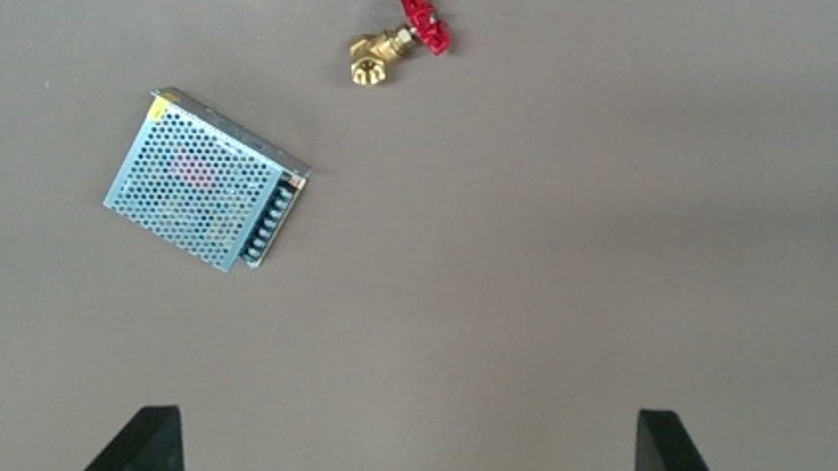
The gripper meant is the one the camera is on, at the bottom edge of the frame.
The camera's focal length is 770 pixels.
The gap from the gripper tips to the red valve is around 418 mm.
